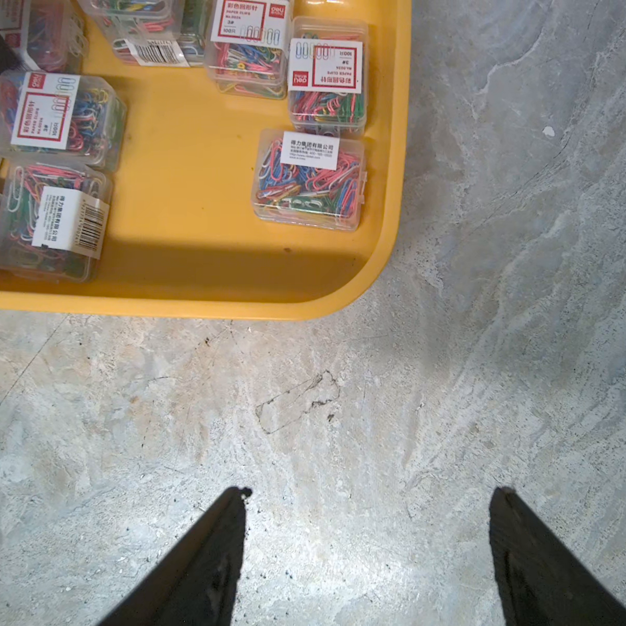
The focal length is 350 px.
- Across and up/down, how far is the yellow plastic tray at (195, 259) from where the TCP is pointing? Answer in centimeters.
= left 11.7 / up 0.9
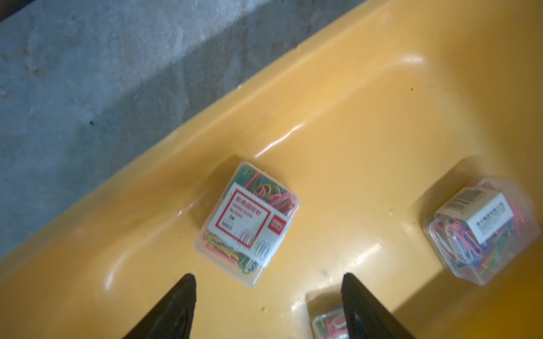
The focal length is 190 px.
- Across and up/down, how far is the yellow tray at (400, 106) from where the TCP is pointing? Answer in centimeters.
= right 11.3 / up 6.3
